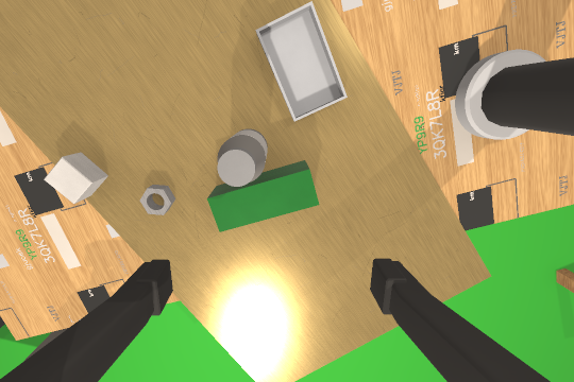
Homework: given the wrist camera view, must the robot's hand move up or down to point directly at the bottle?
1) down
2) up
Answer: 2)
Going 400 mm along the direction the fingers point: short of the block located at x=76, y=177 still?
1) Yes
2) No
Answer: 2)
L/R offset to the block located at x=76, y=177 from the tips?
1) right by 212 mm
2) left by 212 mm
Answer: 2)
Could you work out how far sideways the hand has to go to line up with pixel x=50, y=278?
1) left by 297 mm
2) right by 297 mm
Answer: 1)
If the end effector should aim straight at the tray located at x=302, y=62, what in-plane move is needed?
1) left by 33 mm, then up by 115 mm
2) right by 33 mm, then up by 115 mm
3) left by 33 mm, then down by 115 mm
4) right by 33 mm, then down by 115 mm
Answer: 2)
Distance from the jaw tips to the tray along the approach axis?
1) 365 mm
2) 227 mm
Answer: 2)
